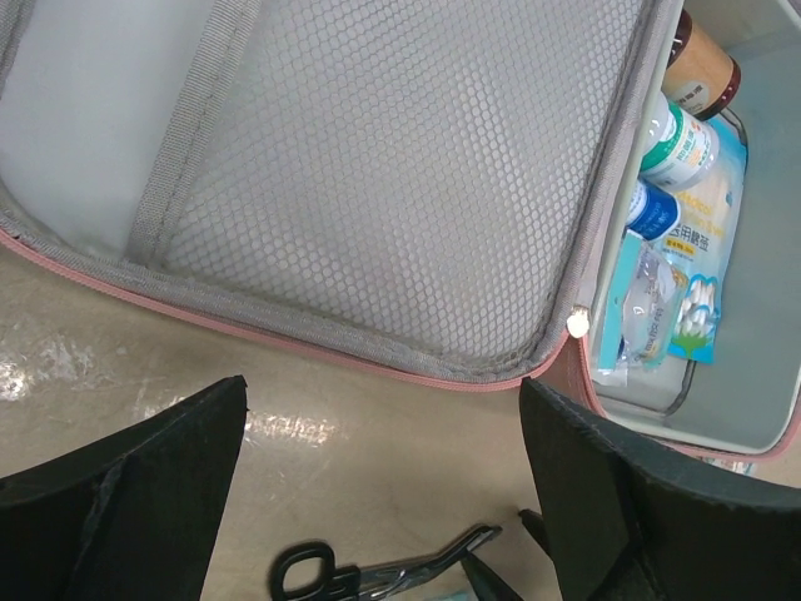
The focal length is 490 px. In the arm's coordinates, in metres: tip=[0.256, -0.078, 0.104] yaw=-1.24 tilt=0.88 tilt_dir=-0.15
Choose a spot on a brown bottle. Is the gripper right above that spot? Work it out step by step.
Brown bottle: at (702, 78)
Where the gripper would land: (336, 362)
Gap right in the picture: about 0.232 m
Gap up in the picture: about 0.146 m
Picture right, in the arm's axes = (cos(yaw), sin(yaw)) = (cos(-1.24), sin(-1.24)) = (0.325, -0.946)
Picture up, in the arm's axes = (-sin(yaw), cos(yaw)) = (0.946, 0.325)
Move = gap right * picture right + gap up * picture up = 0.232 * (0.325, -0.946) + 0.146 * (0.946, 0.325) = (0.214, -0.172) m
Target = tip + move = (0.256, -0.078) + (0.214, -0.172) = (0.470, -0.250) m
Distance to move = sqrt(0.214^2 + (-0.172)^2) = 0.275 m
Lined up (within 0.02 m)? 0.275 >= 0.02, so no
